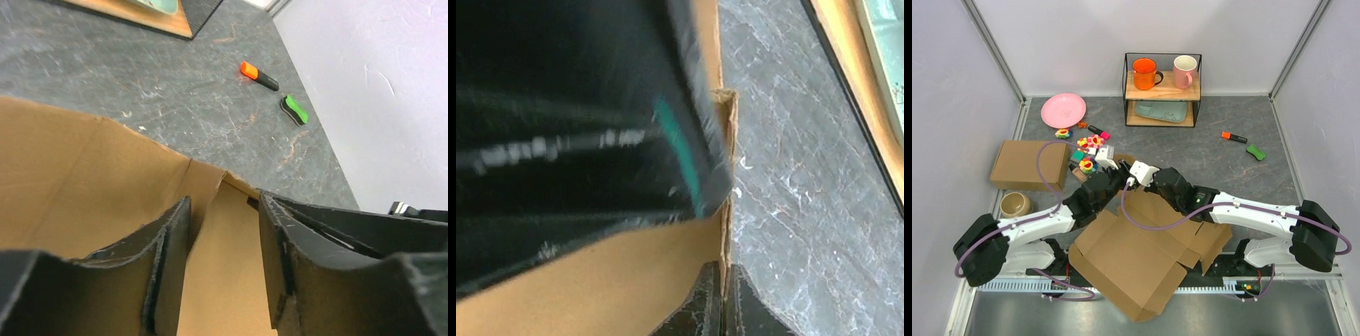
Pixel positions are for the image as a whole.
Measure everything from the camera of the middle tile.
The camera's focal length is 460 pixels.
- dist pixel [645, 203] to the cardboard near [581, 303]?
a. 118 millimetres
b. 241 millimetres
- a. 118 millimetres
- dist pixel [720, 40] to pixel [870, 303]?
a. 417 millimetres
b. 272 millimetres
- b. 272 millimetres
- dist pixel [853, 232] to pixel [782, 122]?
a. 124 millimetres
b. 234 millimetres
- a. 124 millimetres
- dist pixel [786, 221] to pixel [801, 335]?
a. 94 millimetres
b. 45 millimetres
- a. 94 millimetres
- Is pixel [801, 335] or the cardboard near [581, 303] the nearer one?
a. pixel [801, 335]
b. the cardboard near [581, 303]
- b. the cardboard near [581, 303]
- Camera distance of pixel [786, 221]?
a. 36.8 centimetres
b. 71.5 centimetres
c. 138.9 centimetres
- a. 36.8 centimetres
